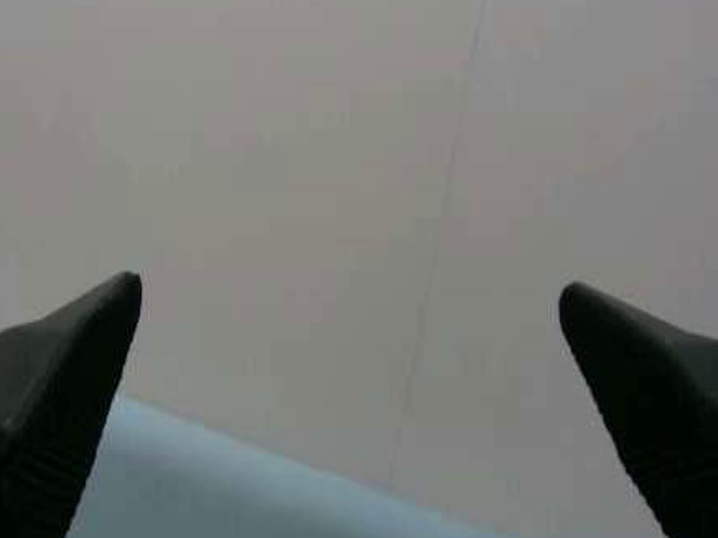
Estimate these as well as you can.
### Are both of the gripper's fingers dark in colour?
Yes, both are.

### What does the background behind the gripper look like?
It is mostly a plain greyish surface with a thin line running down it, plus a pale blue area at the bottom.

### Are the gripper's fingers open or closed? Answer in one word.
Open

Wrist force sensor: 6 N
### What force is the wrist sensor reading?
The wrist force sensor reads 6 N.

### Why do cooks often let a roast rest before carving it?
Resting helps the meat hold on to its juices when it is cut.

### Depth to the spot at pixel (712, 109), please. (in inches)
32.5

